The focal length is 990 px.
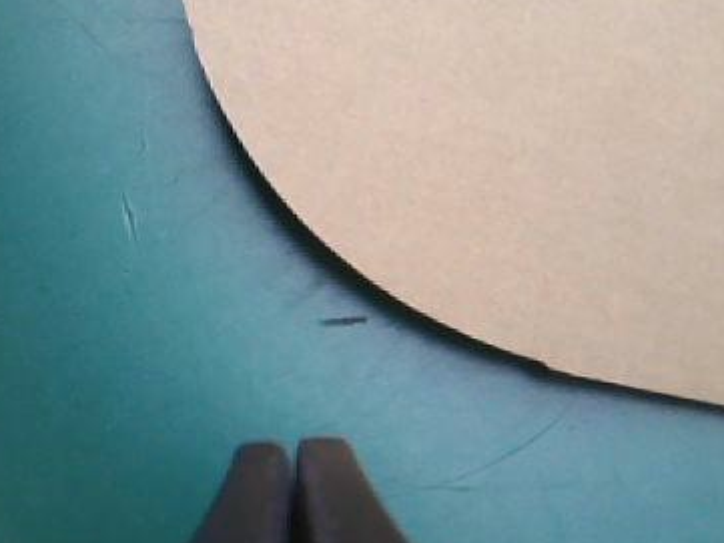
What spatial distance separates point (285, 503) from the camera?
99 millimetres

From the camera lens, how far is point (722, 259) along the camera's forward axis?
8.26 inches

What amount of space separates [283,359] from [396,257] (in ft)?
0.103

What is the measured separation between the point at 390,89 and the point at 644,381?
0.079m

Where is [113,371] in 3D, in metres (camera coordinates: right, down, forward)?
(-0.050, 0.020, 0.196)

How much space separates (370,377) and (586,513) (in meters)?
0.049

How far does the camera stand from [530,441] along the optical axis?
0.653 ft

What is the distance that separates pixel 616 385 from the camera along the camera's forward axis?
0.203 meters

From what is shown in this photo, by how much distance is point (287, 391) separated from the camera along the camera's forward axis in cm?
19.8

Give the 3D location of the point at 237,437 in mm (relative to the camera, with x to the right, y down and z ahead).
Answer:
(-25, 33, 195)

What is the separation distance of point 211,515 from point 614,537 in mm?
121

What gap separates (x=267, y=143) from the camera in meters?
0.209

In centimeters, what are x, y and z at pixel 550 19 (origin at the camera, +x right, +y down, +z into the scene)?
(4.1, -5.5, 21.9)

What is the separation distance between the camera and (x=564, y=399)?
20.1cm

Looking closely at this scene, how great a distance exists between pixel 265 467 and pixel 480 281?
10.6cm

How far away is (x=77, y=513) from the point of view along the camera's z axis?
0.190 meters

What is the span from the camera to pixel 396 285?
20.4 cm

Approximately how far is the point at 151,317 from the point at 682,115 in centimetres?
11.9
